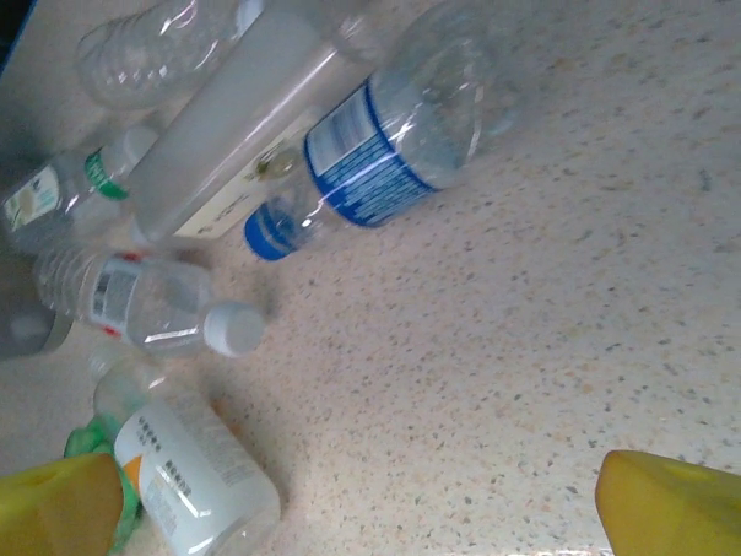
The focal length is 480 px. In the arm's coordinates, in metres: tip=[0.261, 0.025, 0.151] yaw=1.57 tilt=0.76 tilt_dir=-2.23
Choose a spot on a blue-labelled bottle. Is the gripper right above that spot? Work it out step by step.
Blue-labelled bottle: at (385, 147)
Going straight down, the gripper lands at: (551, 372)
Error right in the picture ≈ -0.047 m
Error up in the picture ≈ 0.092 m
Picture right, in the arm's axes = (cos(yaw), sin(yaw)) = (cos(1.57), sin(1.57)) = (0.001, 1.000)
Picture up, in the arm's axes = (-sin(yaw), cos(yaw)) = (-1.000, 0.001)
Move = error right × picture right + error up × picture up = -0.047 × (0.001, 1.000) + 0.092 × (-1.000, 0.001) = (-0.092, -0.047) m
New position = tip + move = (0.261, 0.025) + (-0.092, -0.047) = (0.169, -0.022) m
Length of the move = √((-0.092)² + (-0.047)²) = 0.103 m
Lined up (within 0.02 m)? 0.103 ≥ 0.02, so no
